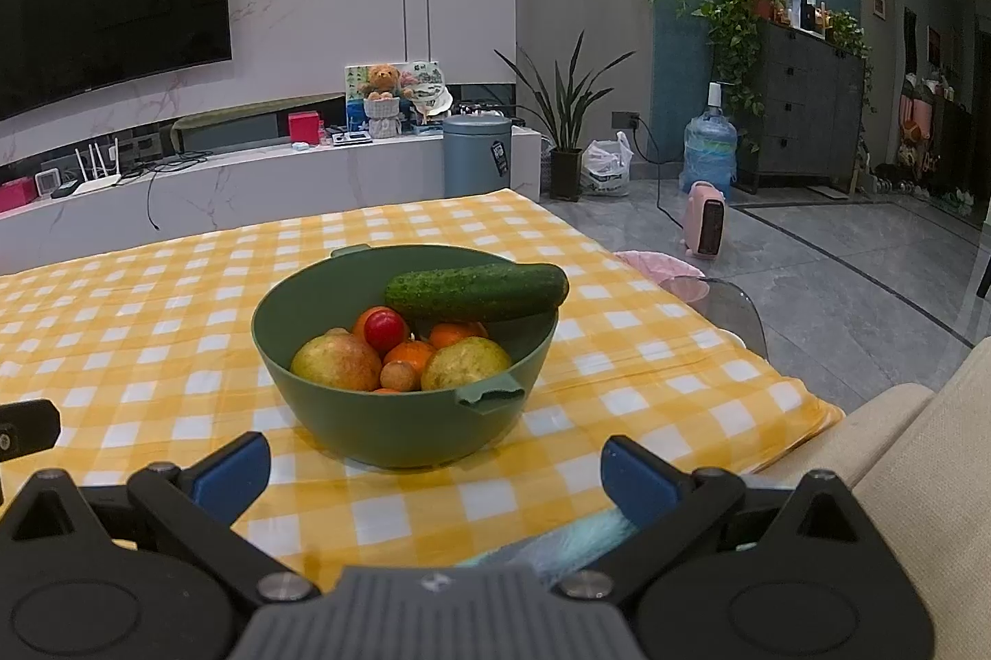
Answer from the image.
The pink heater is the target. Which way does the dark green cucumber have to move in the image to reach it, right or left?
right
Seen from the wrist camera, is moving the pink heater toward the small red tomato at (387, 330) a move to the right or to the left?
left
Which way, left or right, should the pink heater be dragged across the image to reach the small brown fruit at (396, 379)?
left
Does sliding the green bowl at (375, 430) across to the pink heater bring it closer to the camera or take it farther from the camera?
farther
